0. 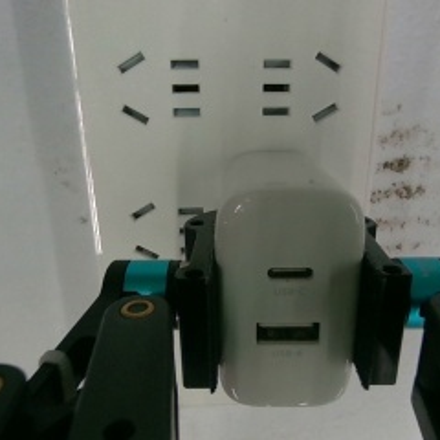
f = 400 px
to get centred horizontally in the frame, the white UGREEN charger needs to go left.
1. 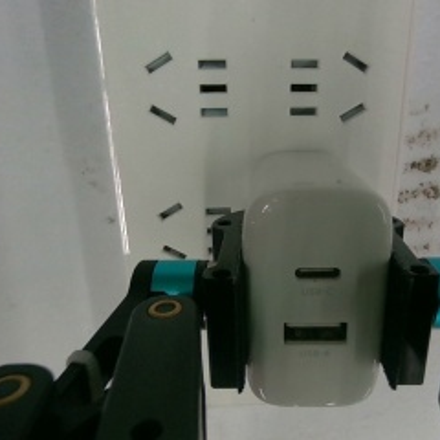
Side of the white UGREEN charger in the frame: right.
